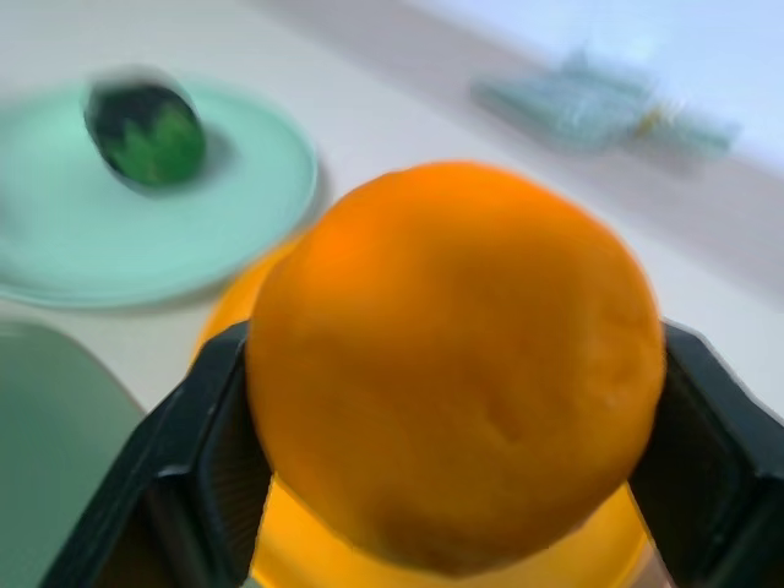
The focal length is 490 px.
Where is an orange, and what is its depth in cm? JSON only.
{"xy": [452, 360], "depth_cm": 6.0}
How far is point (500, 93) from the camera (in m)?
0.410
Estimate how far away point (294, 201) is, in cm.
27.8
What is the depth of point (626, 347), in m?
0.064
